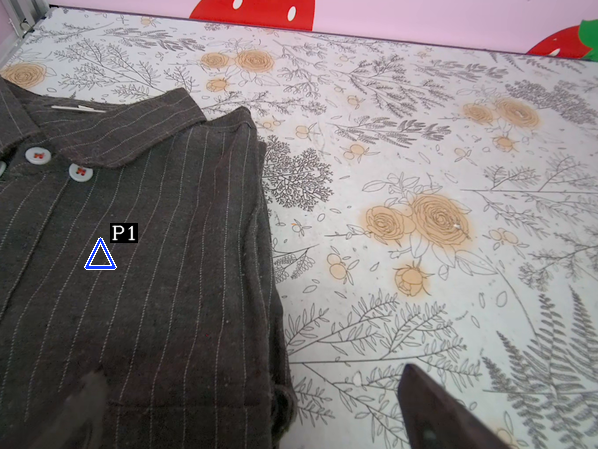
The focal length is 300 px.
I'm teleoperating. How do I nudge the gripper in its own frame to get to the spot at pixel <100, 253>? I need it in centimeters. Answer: 7.1 to the left, then 0.9 up, then 5.5 forward
